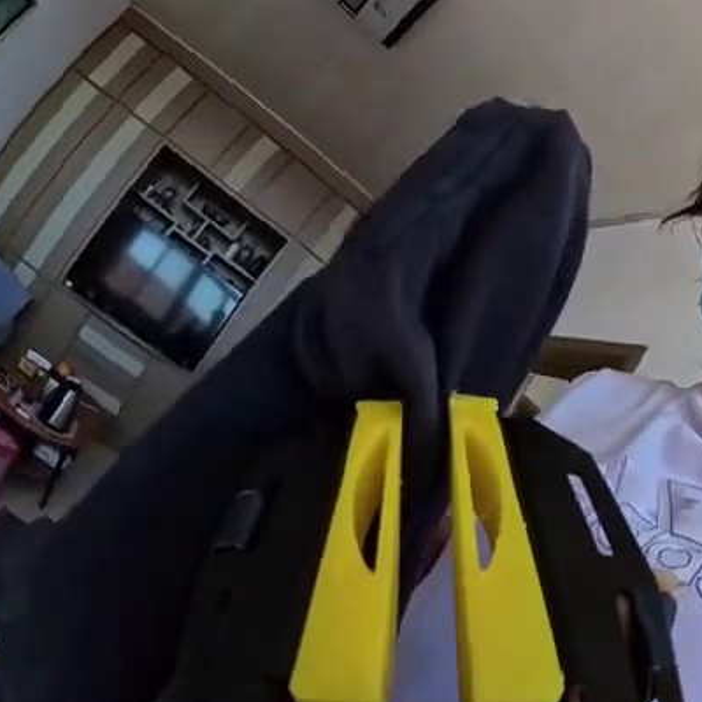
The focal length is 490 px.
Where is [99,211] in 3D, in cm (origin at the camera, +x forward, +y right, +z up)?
(388.0, -214.7, 121.1)

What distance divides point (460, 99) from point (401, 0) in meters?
0.732

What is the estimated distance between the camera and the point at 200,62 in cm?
397.5

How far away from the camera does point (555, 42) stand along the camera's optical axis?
6.299ft

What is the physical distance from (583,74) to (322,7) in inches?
61.63

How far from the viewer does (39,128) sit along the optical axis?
3.561 meters

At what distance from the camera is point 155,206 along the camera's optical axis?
4105mm

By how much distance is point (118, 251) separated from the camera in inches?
157.57

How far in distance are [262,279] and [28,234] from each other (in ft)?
6.900

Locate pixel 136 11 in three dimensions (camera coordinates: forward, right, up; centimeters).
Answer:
(369.8, -198.3, 307.5)

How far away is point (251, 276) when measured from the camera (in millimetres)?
4525

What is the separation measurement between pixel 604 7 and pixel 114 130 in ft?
12.477

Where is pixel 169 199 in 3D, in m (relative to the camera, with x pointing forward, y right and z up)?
(4.148, -1.606, 1.347)

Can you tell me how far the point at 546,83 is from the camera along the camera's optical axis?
7.145 ft

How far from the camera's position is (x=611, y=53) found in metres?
1.775

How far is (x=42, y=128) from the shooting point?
11.738ft
